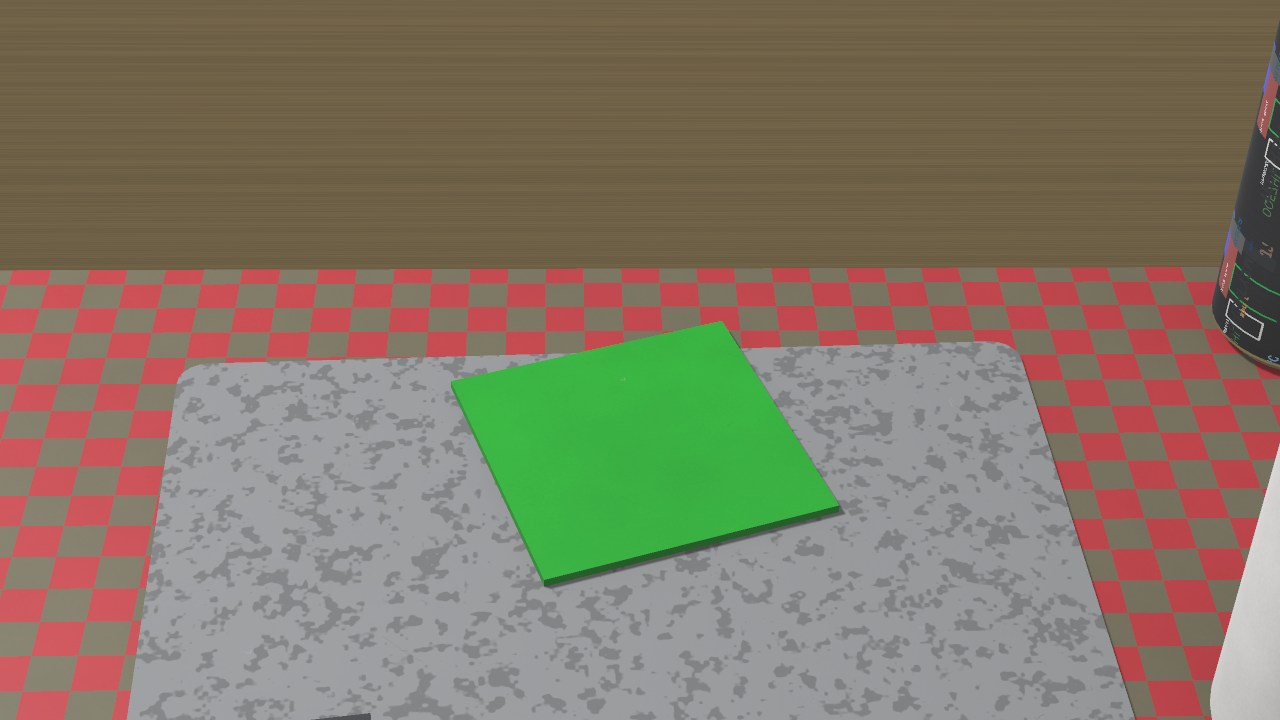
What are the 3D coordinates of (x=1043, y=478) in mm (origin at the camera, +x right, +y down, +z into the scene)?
(118, 35, 631)

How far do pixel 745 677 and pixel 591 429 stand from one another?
0.339 ft

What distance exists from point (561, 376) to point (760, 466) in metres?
0.071

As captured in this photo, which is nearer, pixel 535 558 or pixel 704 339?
pixel 535 558

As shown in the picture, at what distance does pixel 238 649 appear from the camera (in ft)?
1.882

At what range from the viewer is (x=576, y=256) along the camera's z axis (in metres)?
1.153

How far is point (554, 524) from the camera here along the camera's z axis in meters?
0.608

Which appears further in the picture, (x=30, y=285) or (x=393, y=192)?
(x=393, y=192)

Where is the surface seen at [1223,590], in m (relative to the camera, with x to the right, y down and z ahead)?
(0.162, 0.064, 0.599)

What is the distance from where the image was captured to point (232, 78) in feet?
3.527

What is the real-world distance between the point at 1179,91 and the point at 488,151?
1.157 feet

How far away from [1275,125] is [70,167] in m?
0.676

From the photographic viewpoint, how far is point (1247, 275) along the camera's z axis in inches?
25.95

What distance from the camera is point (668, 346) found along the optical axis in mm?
670

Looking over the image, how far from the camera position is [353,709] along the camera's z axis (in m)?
0.558

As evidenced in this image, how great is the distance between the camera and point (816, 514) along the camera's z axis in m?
0.615
